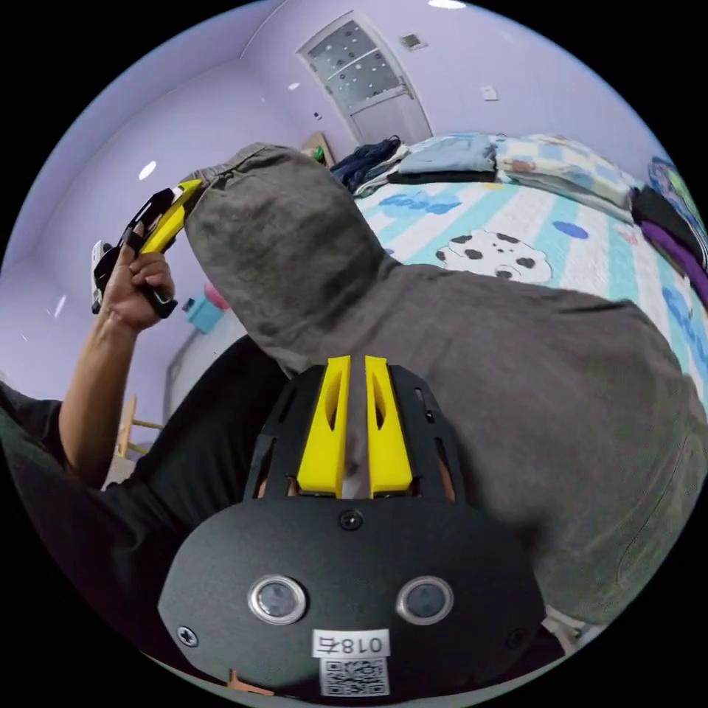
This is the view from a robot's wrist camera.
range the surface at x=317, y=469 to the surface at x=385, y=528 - 2.9 centimeters
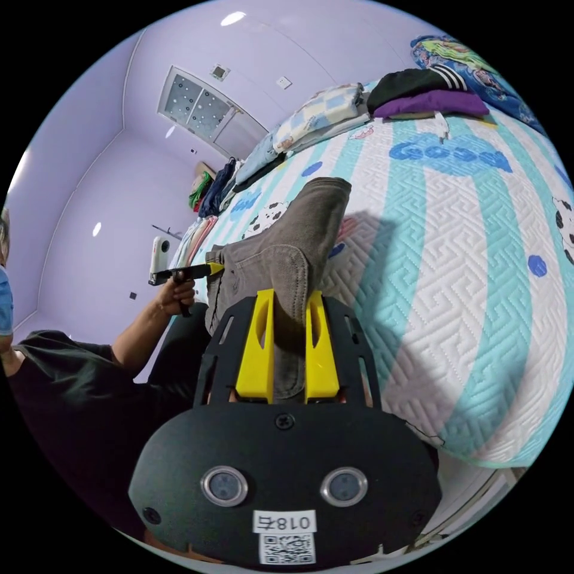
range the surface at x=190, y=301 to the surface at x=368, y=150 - 51.1 centimeters
